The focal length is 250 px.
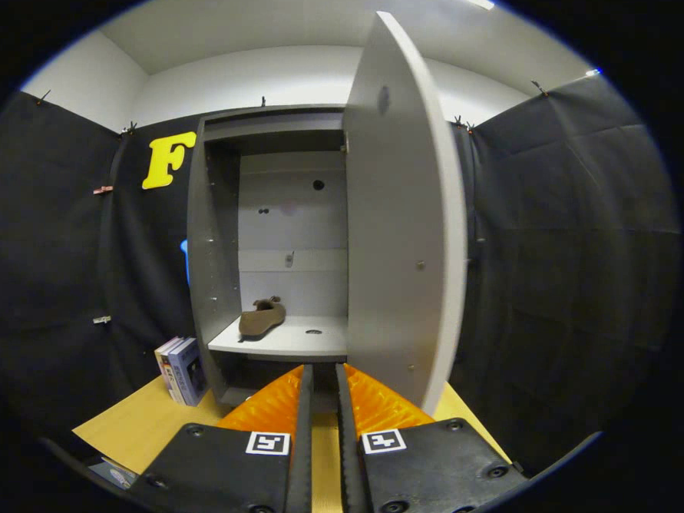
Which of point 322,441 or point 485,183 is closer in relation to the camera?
point 322,441

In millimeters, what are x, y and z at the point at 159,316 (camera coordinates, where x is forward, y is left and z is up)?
(862, 795, -301)

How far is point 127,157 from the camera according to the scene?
2.634 feet

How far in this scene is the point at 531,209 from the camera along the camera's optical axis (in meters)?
0.78

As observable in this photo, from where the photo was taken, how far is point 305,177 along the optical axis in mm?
742

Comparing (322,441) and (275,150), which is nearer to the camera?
(322,441)

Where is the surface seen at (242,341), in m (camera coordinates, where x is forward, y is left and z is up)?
(0.528, 0.232, -0.229)

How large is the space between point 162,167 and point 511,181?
1.54 m

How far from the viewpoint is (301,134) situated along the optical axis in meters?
0.51

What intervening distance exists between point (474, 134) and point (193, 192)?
1327 mm

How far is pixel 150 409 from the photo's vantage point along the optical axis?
47.3cm

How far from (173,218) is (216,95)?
76.6cm

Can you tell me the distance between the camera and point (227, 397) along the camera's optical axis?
516 millimetres

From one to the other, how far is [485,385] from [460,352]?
259 mm

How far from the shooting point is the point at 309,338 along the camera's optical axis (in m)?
0.58

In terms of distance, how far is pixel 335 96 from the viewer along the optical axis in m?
0.99

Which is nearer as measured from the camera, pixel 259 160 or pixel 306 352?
pixel 306 352

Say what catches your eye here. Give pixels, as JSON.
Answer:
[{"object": "pale yellow wooden tabletop", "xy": [147, 426]}]
